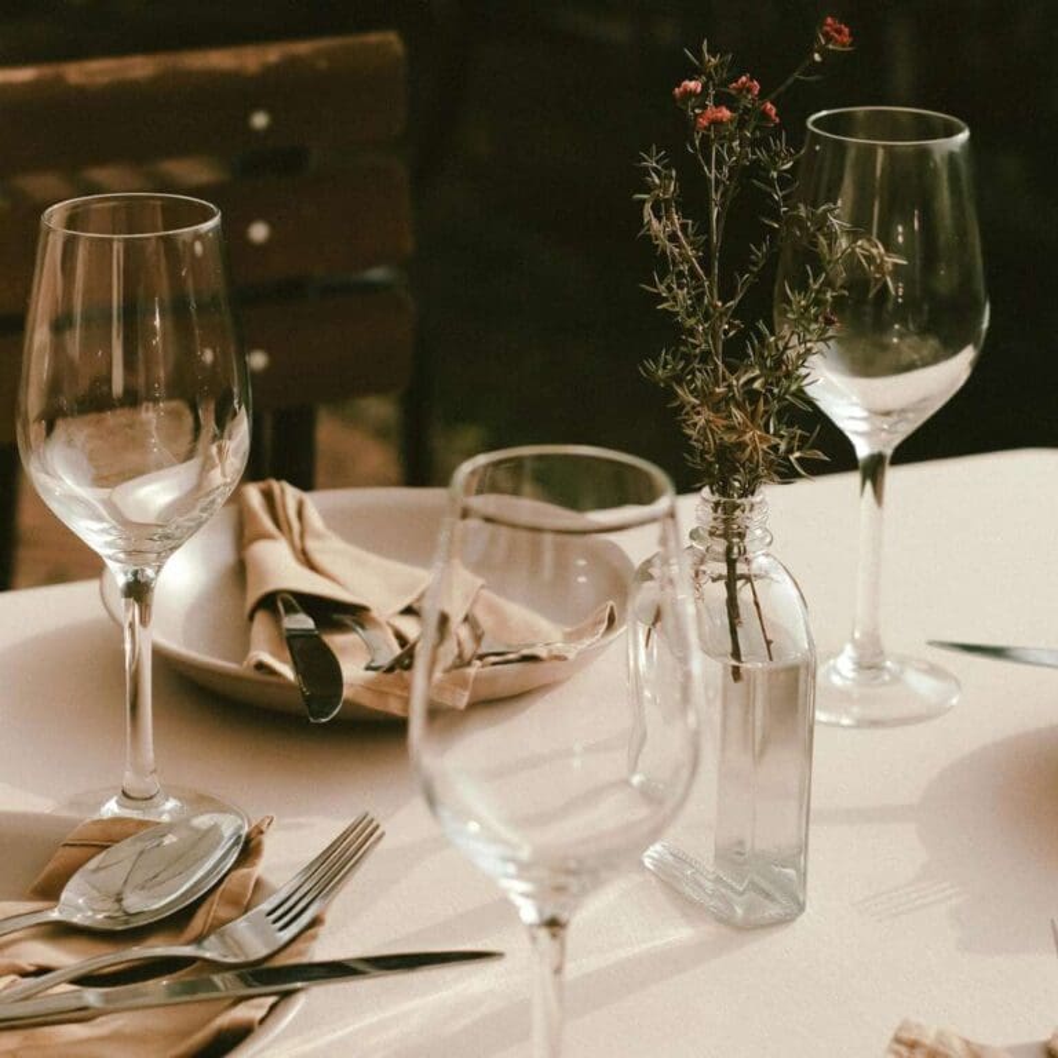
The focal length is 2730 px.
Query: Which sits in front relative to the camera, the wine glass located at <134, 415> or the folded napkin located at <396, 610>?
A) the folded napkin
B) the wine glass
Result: B) the wine glass
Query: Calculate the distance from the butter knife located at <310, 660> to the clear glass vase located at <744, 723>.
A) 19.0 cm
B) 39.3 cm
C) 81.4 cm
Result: A) 19.0 cm
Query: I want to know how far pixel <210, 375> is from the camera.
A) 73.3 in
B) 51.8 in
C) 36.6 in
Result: C) 36.6 in
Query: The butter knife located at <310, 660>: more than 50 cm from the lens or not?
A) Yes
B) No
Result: A) Yes
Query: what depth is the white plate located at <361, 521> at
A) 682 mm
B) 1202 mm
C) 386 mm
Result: B) 1202 mm
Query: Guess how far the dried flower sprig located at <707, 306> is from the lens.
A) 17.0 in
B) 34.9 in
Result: B) 34.9 in
